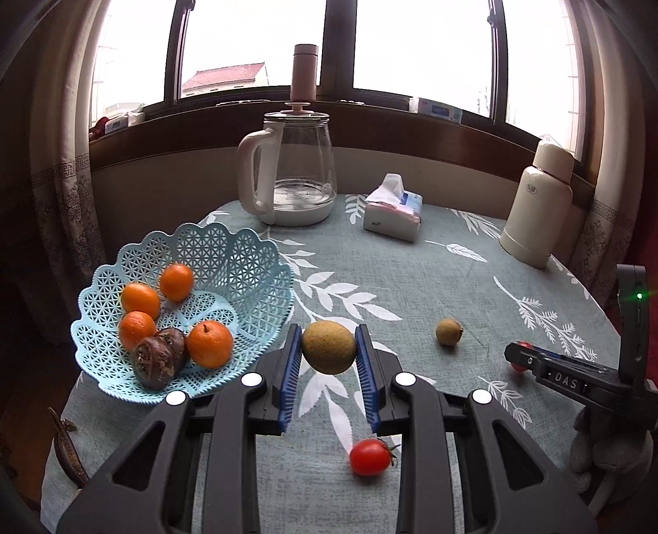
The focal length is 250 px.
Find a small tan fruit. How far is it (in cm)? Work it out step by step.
Position in the image: (327, 344)
Edge pixels: (328, 320), (328, 374)
Span in the image = 374 - 320 = 54 px
Physical span ≈ 2.5 cm
Distance from the camera = focal length · physical span / span in the image = 250 · 2.5 / 54 = 11.6 cm
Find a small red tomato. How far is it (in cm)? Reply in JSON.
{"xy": [371, 456], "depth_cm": 12.5}
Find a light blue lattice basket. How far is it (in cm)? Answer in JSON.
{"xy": [243, 288], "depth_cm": 25.7}
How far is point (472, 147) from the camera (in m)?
0.547
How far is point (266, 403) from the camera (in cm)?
6.8
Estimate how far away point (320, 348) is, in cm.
10.6
